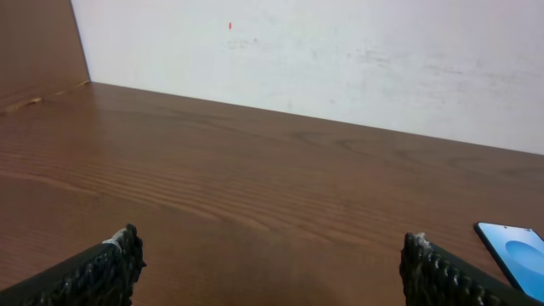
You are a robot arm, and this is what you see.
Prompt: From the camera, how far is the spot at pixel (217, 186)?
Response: About 38.1 cm.

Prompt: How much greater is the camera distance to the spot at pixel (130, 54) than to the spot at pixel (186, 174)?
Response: About 21.8 cm.

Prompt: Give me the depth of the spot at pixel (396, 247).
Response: About 31.9 cm.

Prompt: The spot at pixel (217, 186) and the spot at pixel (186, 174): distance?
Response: About 5.2 cm.

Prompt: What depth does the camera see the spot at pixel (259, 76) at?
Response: About 58.9 cm.

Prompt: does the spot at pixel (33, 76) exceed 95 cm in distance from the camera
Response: No.

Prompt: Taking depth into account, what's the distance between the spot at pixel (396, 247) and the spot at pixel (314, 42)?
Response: About 39.8 cm.

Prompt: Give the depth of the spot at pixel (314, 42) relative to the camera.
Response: About 53.9 cm.

